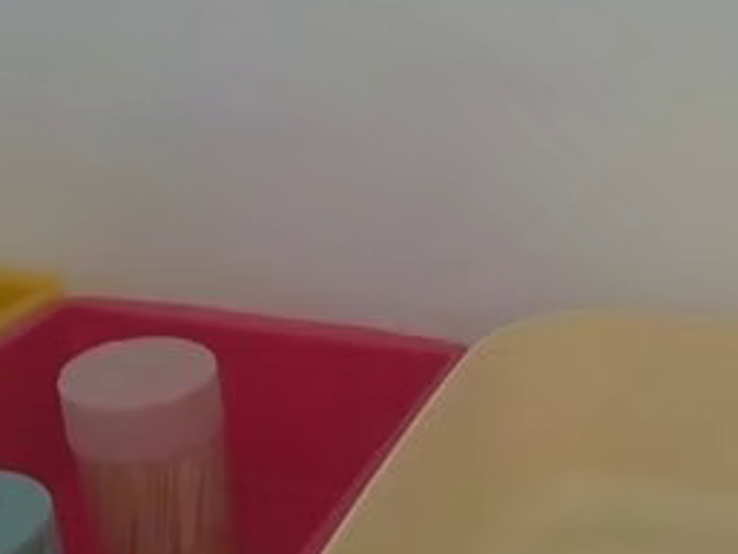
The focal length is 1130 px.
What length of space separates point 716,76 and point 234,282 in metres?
0.220

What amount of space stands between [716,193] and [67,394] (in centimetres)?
23.0

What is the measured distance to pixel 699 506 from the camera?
0.413m

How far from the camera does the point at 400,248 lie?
0.458m

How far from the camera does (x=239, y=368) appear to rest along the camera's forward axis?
1.434 ft

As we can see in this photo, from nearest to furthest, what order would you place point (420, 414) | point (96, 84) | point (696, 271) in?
1. point (420, 414)
2. point (696, 271)
3. point (96, 84)

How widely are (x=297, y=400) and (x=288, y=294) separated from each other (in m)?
0.068

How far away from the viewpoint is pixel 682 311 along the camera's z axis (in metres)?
0.419

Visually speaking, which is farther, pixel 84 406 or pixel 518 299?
pixel 518 299

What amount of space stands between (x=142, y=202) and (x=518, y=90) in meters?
0.175

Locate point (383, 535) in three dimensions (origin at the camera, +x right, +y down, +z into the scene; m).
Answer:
(0.004, 0.073, 0.314)

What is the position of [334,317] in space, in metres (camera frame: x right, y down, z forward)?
(-0.014, 0.017, 0.481)

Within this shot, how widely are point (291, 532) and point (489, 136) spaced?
166 millimetres

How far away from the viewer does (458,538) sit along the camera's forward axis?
0.379m

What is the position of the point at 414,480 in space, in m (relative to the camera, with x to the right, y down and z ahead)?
(0.014, 0.061, 0.337)

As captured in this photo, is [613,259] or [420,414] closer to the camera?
[420,414]

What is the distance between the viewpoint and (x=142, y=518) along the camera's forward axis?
36.8cm

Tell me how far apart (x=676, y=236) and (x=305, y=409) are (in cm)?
15.3

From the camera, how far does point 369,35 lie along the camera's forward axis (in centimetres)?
43.1

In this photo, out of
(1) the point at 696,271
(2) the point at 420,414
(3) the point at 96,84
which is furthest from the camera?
(3) the point at 96,84

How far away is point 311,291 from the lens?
481 mm

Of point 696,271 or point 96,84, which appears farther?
point 96,84

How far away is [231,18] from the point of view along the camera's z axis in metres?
0.450
